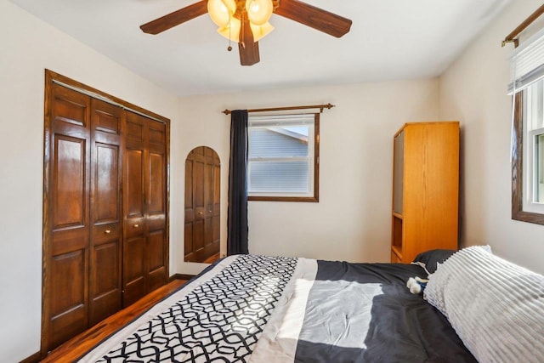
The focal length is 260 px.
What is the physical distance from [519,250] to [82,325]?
3.32 metres

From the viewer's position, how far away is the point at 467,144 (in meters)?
2.23

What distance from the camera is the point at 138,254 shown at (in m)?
2.89

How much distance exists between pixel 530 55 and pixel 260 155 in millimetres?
2550

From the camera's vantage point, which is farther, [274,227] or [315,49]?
[274,227]

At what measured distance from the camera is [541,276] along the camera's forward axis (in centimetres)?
95

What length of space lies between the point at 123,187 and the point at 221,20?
2.04 meters

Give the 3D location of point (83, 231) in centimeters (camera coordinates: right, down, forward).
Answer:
(-164, 44, 226)

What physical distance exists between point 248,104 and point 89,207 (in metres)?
2.07

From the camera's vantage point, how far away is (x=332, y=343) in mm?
1002

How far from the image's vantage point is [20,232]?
181 cm

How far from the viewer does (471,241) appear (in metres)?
2.15

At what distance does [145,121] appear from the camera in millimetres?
3004

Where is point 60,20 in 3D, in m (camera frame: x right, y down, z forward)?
(-1.59, -1.21, 1.95)

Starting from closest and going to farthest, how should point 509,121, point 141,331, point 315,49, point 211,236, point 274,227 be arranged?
point 141,331 < point 509,121 < point 315,49 < point 274,227 < point 211,236

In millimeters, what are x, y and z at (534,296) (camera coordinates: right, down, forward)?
(863, 378, 853)

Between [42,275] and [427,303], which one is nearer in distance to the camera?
[427,303]

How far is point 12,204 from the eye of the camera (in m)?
1.77

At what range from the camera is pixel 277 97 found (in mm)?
3264

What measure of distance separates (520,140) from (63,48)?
334 cm

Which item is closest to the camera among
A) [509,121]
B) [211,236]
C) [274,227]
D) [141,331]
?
[141,331]

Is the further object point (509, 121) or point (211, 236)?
point (211, 236)

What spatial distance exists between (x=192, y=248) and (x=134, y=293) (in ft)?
3.10
